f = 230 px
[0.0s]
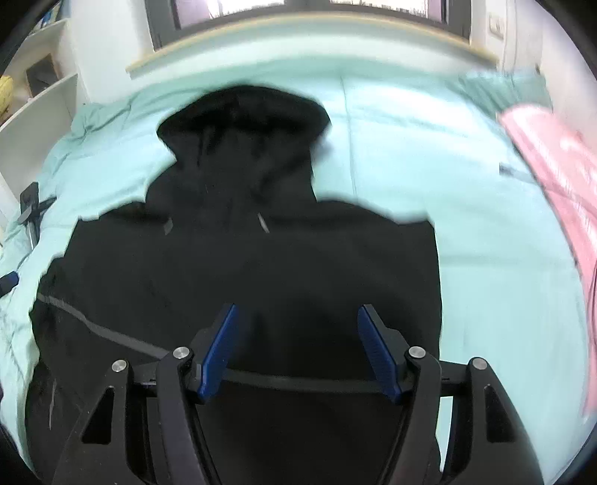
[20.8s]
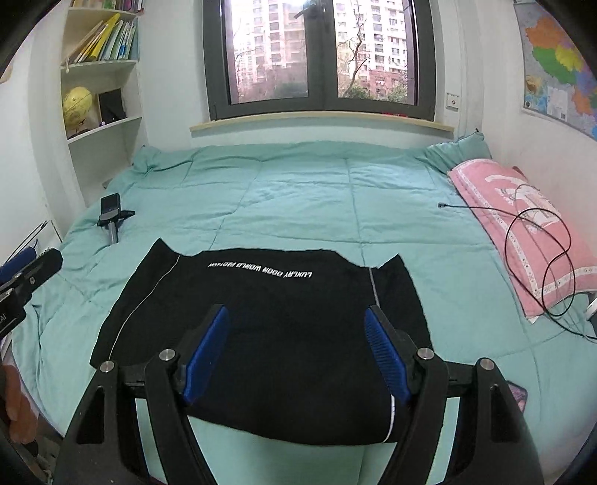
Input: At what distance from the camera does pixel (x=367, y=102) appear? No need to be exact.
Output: approx. 94 cm
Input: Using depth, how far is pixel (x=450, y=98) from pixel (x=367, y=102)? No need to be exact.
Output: approx. 44 cm
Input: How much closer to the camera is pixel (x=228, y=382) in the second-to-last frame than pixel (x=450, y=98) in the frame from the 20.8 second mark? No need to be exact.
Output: 62 cm
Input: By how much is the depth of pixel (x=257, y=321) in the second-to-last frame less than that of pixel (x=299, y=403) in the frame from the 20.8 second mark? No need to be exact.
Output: 5 cm
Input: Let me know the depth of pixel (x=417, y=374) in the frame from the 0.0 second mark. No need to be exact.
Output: approx. 6 cm
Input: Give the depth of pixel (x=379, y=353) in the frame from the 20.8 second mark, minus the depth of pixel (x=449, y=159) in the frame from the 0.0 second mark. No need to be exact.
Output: -20 cm
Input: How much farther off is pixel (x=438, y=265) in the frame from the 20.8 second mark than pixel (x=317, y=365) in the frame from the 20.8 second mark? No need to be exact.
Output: approx. 20 cm
